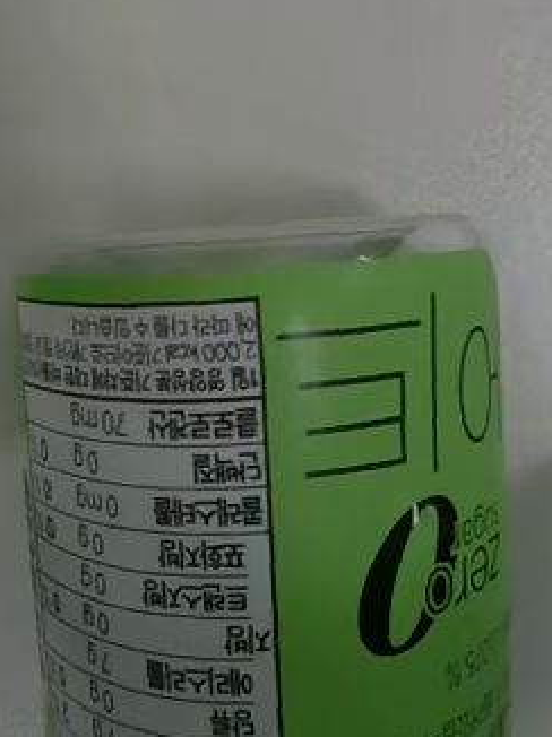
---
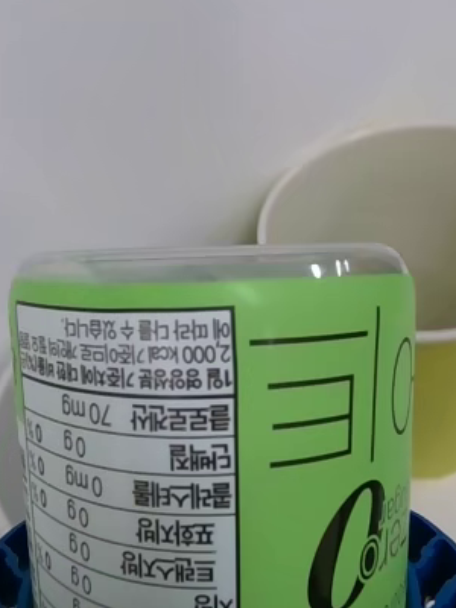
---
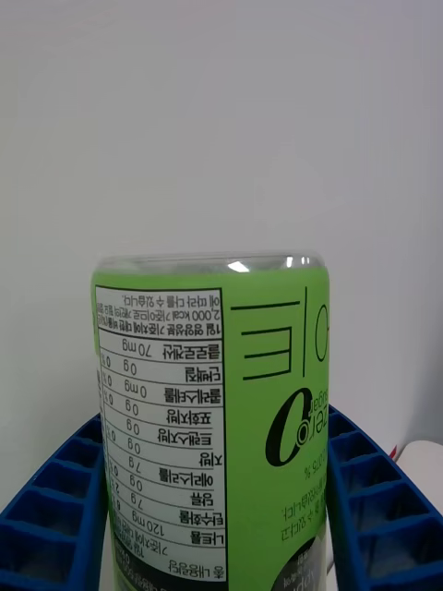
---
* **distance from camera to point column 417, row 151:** 38 cm
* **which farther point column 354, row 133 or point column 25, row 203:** Point column 354, row 133
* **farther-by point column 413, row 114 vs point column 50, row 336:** 19 cm
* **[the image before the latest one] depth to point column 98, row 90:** 34 cm
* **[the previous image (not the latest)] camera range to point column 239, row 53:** 37 cm
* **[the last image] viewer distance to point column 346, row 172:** 30 cm
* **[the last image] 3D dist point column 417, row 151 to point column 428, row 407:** 43 cm
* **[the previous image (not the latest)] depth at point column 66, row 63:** 32 cm
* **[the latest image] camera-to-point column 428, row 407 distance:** 60 cm
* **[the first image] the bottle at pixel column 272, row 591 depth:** 9 cm
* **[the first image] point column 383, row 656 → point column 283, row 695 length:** 1 cm
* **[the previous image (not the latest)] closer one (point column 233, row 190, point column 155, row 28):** Point column 155, row 28
